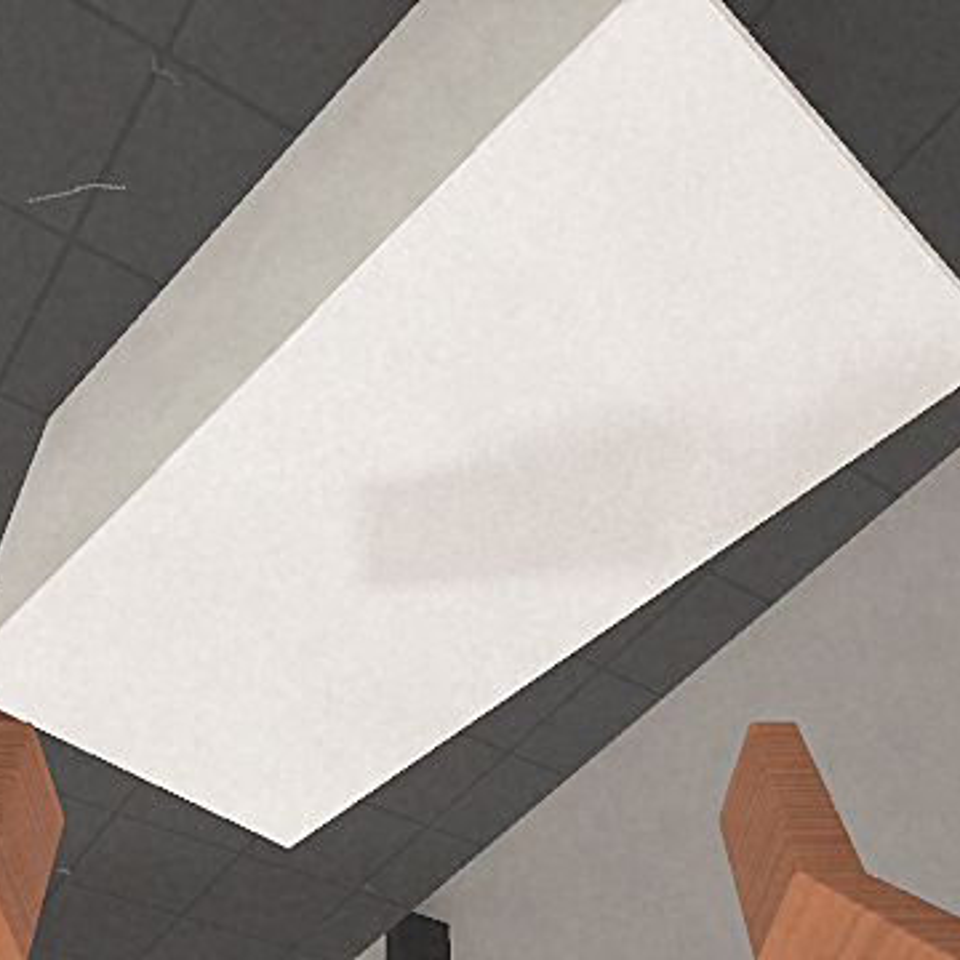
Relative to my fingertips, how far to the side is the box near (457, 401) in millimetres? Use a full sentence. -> Seen from the wrist camera, the box near (457, 401) is offset from the fingertips by 9 mm right.
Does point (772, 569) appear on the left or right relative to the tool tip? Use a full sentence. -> With respect to the fingers, point (772, 569) is located on the right.
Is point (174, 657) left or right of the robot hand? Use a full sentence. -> From the hand's current position, point (174, 657) is to the left.
